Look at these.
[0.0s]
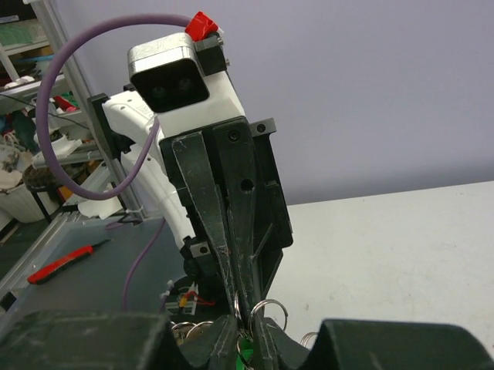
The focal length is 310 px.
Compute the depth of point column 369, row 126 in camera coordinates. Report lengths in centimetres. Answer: 69.3 centimetres
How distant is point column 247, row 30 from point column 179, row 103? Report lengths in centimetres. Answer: 48.2 centimetres
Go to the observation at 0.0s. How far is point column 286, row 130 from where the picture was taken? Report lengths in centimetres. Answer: 70.9 centimetres
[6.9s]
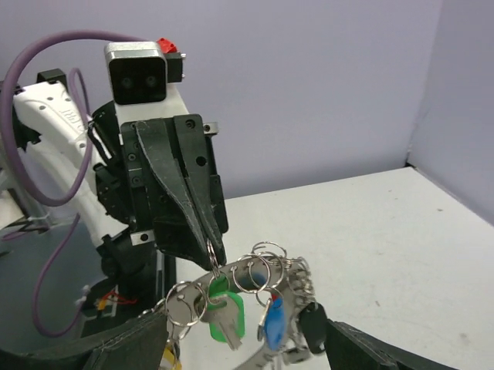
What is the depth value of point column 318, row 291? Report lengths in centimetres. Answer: 54.2 centimetres
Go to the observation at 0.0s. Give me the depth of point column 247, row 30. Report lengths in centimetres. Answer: 59.9 centimetres
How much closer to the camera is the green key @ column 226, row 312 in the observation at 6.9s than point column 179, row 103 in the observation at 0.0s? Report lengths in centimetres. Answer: 2.9 centimetres
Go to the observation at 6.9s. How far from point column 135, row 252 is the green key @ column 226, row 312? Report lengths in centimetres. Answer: 36.9 centimetres
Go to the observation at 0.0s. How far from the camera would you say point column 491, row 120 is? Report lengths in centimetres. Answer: 66.7 centimetres
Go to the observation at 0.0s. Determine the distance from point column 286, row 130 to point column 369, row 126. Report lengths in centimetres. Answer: 19.2 centimetres
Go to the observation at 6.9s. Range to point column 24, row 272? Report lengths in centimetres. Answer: 62.6 centimetres
